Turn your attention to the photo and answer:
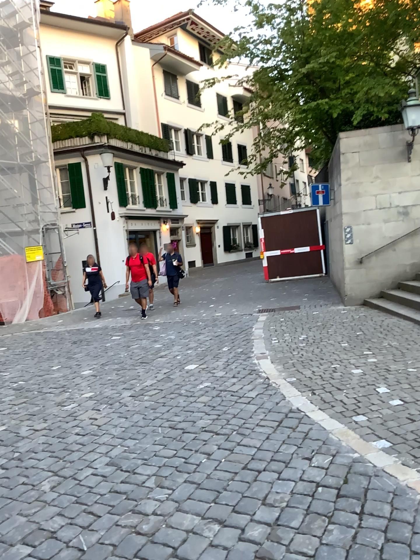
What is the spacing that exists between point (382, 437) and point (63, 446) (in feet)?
7.64

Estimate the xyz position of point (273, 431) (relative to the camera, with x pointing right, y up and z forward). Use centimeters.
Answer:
(49, -118, 350)

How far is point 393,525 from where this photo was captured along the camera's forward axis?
2.26m

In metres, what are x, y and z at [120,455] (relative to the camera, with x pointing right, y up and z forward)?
(-0.63, -1.28, 3.29)

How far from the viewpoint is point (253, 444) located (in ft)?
10.8

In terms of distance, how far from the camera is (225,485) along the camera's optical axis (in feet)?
9.01

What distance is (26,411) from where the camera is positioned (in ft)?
14.4

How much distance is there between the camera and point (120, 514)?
8.36 ft

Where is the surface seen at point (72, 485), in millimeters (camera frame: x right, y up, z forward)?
(-854, -1322, 2904)

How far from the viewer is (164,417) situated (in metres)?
3.96

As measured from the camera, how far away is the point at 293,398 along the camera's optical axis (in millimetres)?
4188

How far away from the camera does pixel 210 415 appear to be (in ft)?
12.9

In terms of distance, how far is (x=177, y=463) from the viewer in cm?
308

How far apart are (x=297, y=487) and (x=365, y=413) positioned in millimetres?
1233
